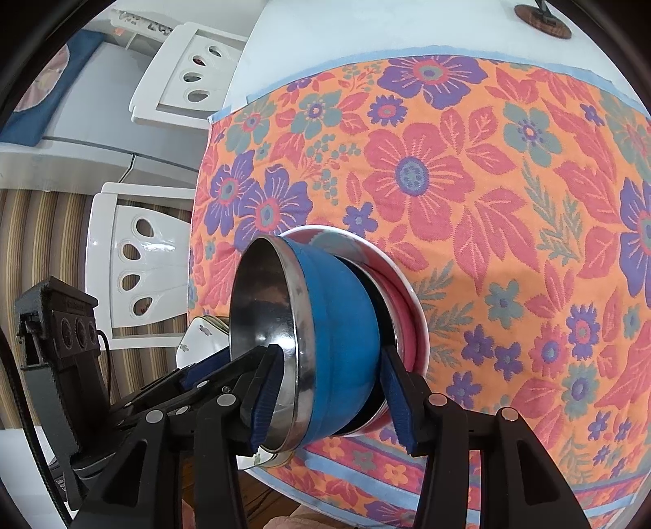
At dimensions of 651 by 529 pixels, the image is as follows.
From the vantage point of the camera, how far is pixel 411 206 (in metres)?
0.189

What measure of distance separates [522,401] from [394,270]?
0.158 metres

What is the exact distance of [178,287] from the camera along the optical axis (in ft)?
1.635

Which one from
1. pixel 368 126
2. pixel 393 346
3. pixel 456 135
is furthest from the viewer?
pixel 368 126

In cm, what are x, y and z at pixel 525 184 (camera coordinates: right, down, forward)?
(15.7, -8.1, 13.9)

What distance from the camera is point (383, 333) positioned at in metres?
0.123

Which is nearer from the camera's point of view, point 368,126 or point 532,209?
point 532,209

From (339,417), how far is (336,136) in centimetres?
24.3

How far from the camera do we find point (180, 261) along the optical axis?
0.498m

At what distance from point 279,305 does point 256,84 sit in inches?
15.01

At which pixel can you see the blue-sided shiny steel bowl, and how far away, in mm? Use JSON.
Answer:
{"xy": [337, 325], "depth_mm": 104}

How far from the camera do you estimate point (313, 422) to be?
100 mm

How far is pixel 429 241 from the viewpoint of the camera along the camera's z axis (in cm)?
18.3

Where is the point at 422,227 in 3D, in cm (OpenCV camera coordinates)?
(7.6, -4.8, 18.6)

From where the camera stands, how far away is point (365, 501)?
21.0 cm

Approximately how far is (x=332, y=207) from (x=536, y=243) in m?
0.181

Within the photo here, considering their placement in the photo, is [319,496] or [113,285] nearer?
[319,496]

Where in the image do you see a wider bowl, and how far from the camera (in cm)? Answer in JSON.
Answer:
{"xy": [409, 297], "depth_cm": 13.2}

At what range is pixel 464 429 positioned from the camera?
0.059 metres
